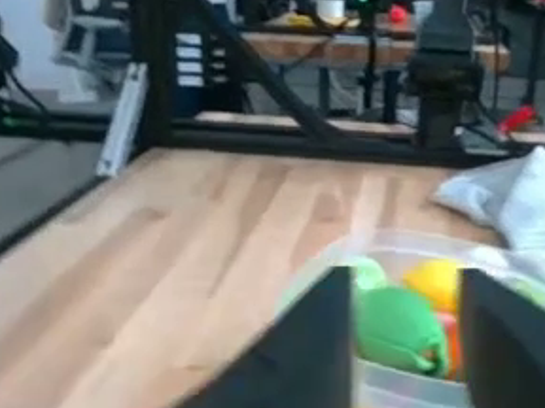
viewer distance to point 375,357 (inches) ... 13
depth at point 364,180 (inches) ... 28
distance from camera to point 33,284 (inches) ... 20
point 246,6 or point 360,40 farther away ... point 246,6
